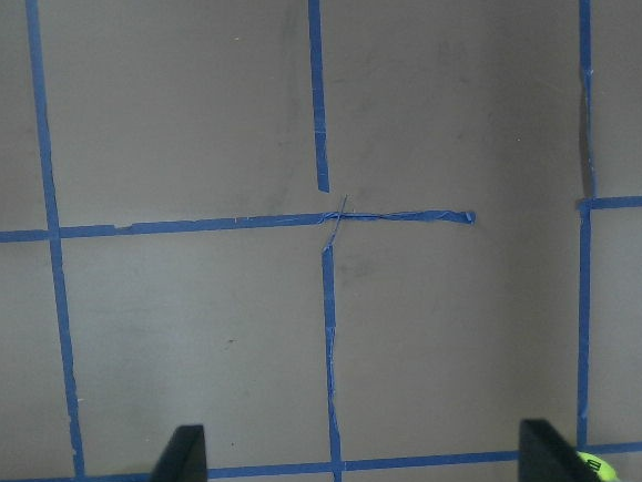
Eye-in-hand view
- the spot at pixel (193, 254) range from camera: 19 in
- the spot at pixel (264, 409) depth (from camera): 19 in
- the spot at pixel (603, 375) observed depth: 19 in
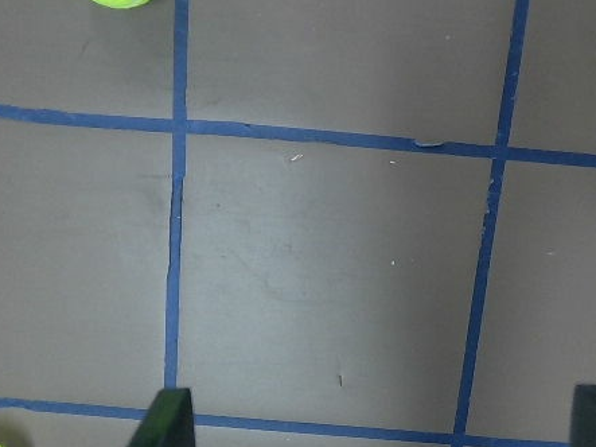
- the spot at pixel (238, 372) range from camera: 20 in
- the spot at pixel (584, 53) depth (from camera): 18 in
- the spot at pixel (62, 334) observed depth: 20 in
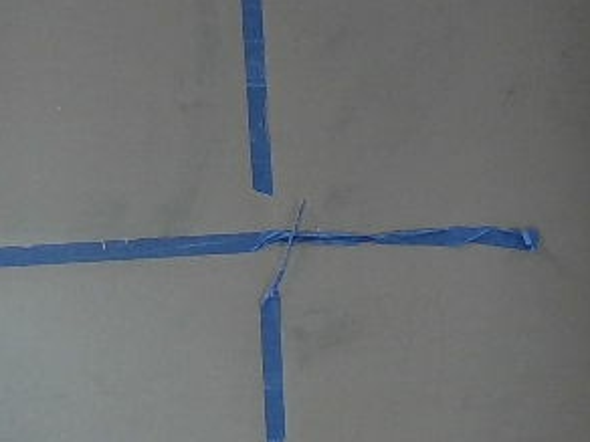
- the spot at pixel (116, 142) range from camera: 18 in
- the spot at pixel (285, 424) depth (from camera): 19 in
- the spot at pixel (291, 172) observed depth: 19 in
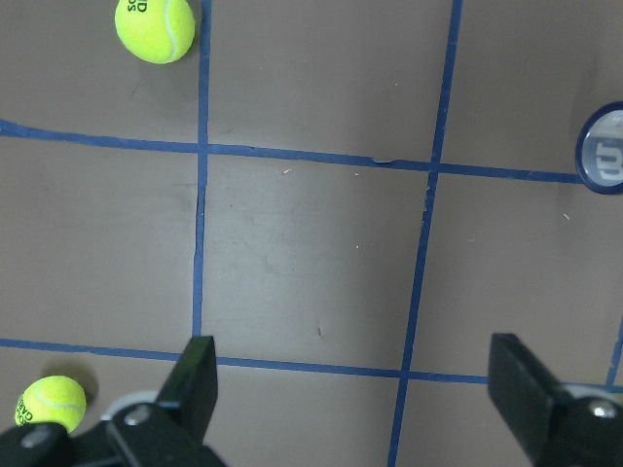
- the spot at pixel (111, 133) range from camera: 18 in
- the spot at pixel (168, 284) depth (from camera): 20 in
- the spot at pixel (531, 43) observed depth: 18 in
